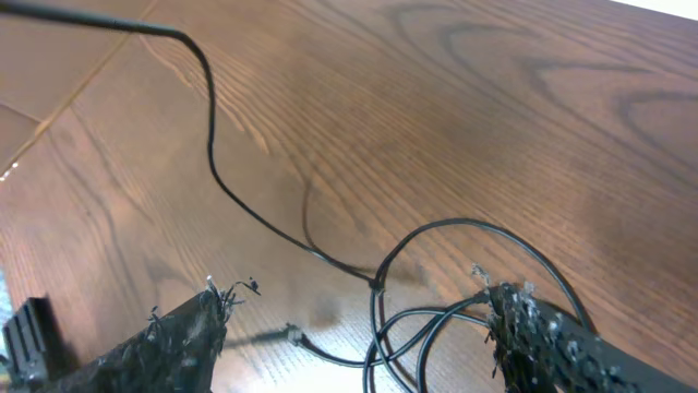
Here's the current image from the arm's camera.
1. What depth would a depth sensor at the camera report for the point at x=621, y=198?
Close to 29.8 centimetres.
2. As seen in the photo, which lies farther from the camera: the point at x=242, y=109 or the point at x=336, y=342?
The point at x=242, y=109 is farther.
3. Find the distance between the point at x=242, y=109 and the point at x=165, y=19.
That's roughly 34.8 centimetres.
